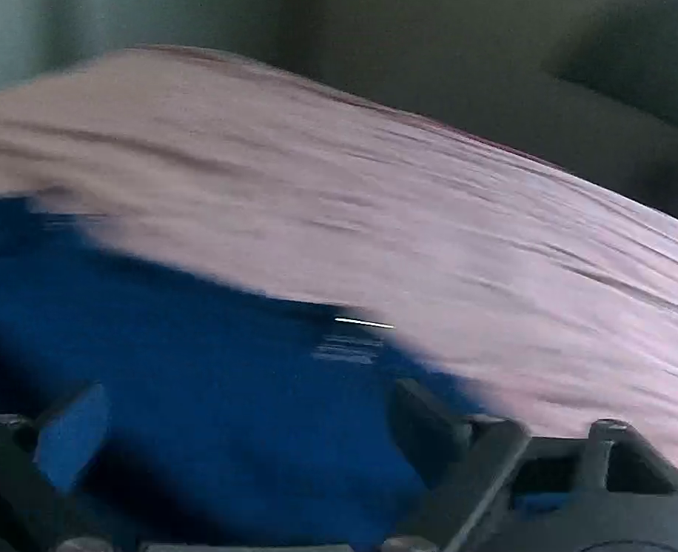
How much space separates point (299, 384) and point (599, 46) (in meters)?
1.32

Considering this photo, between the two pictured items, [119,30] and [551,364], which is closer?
[551,364]

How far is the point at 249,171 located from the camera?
43.4cm

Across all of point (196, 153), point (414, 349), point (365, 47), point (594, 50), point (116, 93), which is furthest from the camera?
point (365, 47)

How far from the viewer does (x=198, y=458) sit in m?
0.20

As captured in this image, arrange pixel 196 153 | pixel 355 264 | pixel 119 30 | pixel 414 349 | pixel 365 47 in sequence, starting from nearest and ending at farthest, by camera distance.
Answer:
pixel 414 349 → pixel 355 264 → pixel 196 153 → pixel 119 30 → pixel 365 47

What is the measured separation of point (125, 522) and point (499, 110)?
143.0cm

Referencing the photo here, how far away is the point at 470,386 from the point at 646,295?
0.23m

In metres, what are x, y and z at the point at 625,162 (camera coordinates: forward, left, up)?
(1.283, -0.755, 0.283)

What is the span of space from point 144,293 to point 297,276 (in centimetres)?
9.4

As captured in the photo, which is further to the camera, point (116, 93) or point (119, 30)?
point (119, 30)

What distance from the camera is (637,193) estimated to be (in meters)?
1.26

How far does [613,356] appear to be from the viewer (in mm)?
335

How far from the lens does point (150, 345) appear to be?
0.25m

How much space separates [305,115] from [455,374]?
1.216 feet

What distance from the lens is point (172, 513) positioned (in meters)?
0.18

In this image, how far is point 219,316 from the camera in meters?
0.28

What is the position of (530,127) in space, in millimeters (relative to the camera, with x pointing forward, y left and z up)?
(1377, -520, 387)

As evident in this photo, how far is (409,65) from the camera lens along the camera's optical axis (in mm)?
1466

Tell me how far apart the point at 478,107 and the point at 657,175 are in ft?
1.71

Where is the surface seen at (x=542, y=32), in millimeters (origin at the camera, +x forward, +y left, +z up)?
(1250, -539, 608)

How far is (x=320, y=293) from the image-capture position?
12.67 inches
